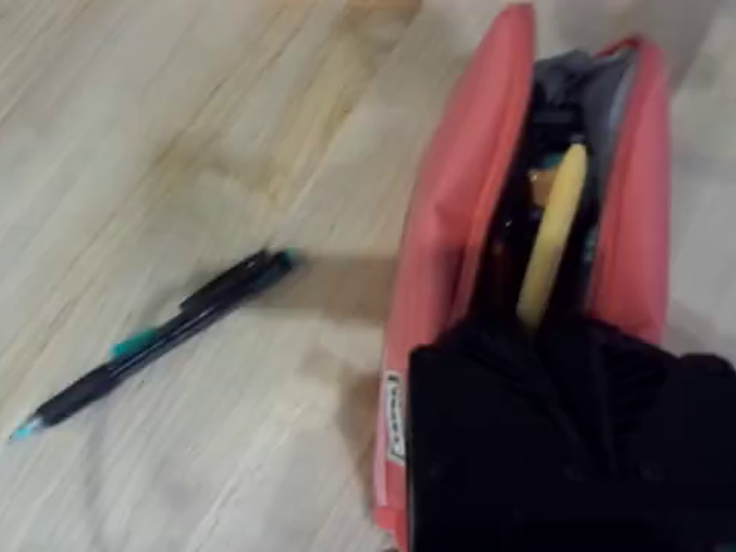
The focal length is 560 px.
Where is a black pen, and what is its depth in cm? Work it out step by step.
Position in the image: (256, 273)
Endpoints: (9, 437), (286, 252)
Apparent size = √((286 - 9)² + (437 - 252)²) = 333 px
True size ≈ 14.5 cm
Depth = focal length × true size / apparent size = 560 × 14.5 / 333 = 24.4 cm
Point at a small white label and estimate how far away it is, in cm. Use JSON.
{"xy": [393, 437], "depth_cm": 22.9}
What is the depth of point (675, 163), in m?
0.29
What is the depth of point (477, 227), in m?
0.20
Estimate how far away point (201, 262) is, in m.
0.26
